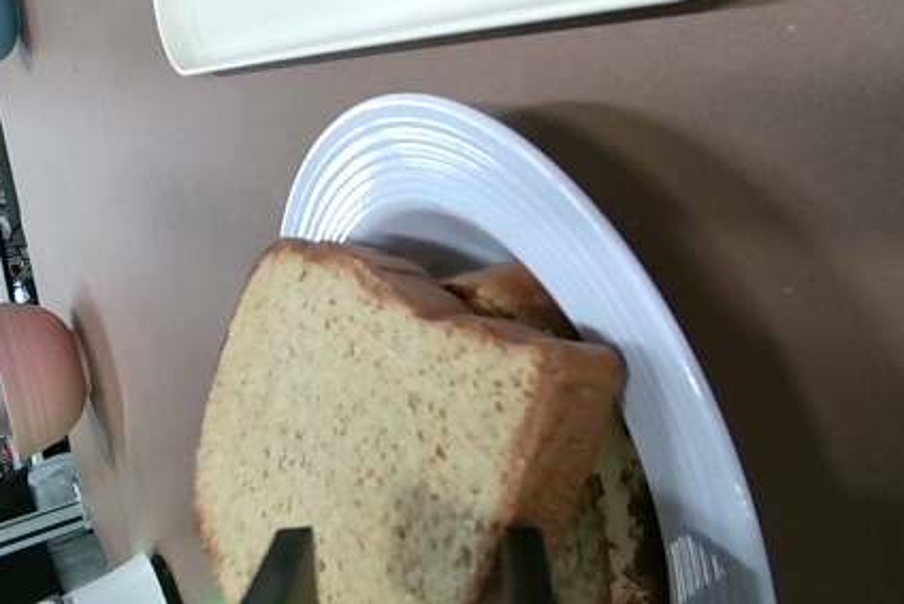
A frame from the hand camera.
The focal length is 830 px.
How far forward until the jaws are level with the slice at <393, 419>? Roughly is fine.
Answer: 0.03 metres
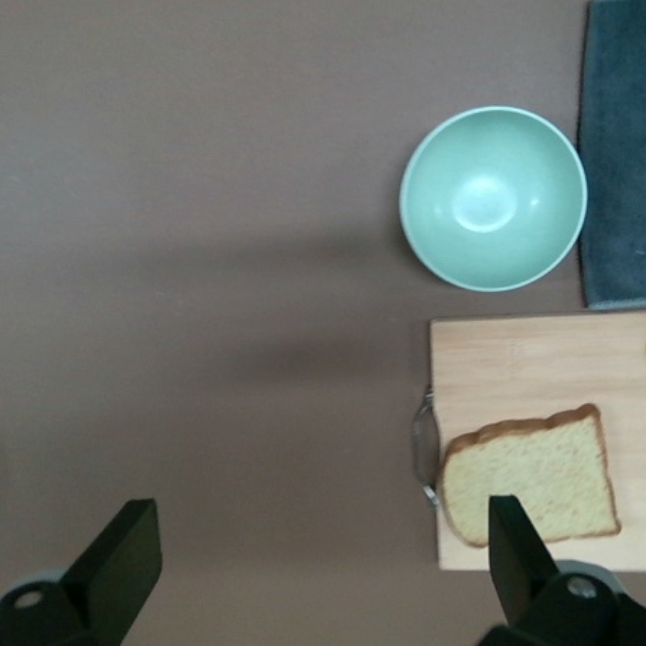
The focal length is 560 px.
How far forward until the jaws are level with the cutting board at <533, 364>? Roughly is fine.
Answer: 0.30 metres
